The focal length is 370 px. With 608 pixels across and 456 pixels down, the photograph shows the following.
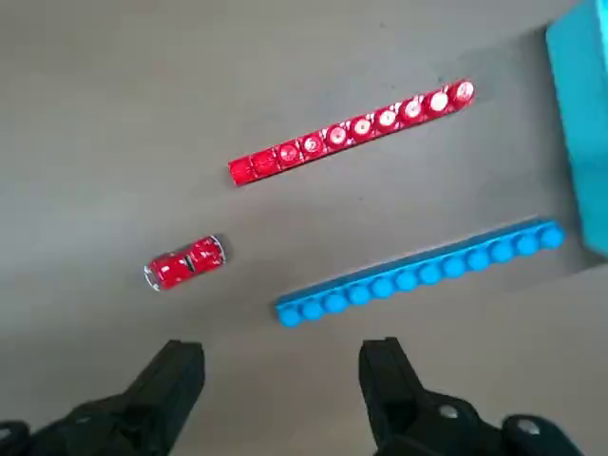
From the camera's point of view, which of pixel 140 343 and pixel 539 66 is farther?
pixel 140 343

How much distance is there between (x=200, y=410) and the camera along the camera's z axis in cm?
56.7

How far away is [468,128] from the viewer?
48.4 cm

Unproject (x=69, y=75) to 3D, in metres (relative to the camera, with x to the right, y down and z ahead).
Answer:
(-0.316, -0.209, 0.485)

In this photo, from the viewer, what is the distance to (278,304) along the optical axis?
0.497 meters

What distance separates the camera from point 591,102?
1.361 ft

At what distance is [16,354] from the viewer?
0.558 metres

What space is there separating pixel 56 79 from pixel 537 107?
63.8cm

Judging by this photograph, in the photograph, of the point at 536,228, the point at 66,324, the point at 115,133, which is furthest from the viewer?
the point at 66,324

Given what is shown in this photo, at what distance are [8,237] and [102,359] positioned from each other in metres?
0.223

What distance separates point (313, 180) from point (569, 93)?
33.2 centimetres

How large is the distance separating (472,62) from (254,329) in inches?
18.50

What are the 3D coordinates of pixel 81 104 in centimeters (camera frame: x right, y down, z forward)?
(-30.5, -17.3, 49.1)

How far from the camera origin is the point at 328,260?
520mm

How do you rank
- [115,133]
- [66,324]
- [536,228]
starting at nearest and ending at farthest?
[536,228] < [115,133] < [66,324]

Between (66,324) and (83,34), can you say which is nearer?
(83,34)

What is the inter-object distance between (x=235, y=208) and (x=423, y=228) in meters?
0.262

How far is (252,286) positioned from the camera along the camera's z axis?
0.529 metres

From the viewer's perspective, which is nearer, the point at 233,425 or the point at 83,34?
the point at 83,34

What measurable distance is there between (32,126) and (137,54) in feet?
0.583

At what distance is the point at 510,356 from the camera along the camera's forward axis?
1.767 ft

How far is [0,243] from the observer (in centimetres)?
52.8

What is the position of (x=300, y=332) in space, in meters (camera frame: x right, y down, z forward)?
(-0.009, 0.148, 0.540)
